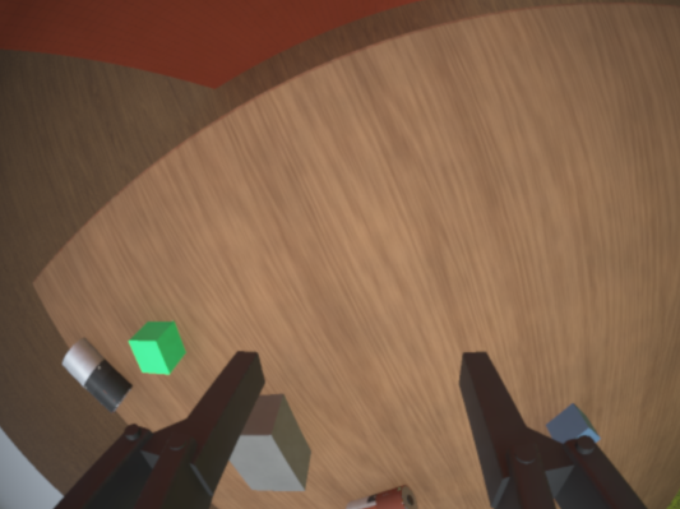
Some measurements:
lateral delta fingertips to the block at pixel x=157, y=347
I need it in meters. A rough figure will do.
It comes to 0.14 m left.
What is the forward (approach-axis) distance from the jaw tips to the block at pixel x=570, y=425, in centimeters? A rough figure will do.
8 cm along the approach axis.
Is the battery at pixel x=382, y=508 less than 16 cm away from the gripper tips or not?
no
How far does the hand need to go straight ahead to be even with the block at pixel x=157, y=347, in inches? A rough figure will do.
2 in from the fingertips.
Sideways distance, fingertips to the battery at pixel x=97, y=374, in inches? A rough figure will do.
About 9 in left, I think.
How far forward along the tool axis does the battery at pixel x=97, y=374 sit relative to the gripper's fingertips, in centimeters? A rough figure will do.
Still 6 cm.
